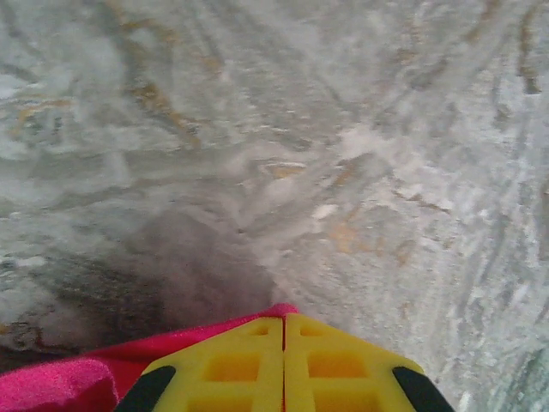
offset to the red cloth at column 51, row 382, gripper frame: Left: 7.4 cm; down: 2.5 cm; forward: 0.2 cm
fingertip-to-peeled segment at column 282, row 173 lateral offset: No peeled segment in this image
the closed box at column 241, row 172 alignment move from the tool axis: No closed box in this image
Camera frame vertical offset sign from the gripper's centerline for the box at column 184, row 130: Not in frame
